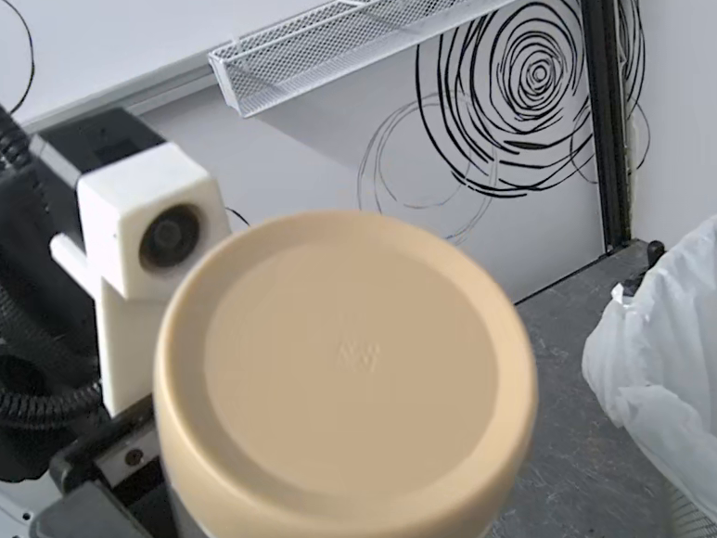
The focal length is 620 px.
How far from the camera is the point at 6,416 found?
0.27m

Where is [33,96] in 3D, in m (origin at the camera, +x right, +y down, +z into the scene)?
(-0.313, -0.150, 0.666)

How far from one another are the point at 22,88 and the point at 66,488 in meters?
0.57

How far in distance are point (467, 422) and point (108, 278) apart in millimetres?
107

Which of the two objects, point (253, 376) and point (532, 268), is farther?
point (532, 268)

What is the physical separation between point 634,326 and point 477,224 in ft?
1.99

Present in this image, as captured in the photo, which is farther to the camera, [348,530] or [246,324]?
[246,324]

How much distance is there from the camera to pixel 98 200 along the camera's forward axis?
163 millimetres

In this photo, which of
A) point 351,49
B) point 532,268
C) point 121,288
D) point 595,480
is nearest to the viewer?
point 121,288

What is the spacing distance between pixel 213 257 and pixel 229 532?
0.175 ft

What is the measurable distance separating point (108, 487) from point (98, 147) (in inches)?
3.72

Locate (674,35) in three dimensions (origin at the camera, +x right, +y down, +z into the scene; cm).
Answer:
(38.1, -25.4, 75.7)

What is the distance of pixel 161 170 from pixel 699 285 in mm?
269

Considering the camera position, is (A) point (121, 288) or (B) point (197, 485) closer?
(B) point (197, 485)

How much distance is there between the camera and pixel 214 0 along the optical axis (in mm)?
693

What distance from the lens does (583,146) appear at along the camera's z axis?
0.90 m

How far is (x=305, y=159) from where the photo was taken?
0.78 meters

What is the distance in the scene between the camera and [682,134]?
792 mm

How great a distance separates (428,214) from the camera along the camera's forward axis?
84.8 cm

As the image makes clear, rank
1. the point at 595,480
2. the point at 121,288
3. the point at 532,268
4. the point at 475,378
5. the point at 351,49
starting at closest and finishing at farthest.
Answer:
the point at 475,378, the point at 121,288, the point at 595,480, the point at 351,49, the point at 532,268

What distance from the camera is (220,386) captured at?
0.12 m

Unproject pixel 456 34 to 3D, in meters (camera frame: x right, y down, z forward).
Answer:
(0.124, -0.259, 0.797)

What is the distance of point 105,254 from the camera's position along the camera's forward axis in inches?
6.68
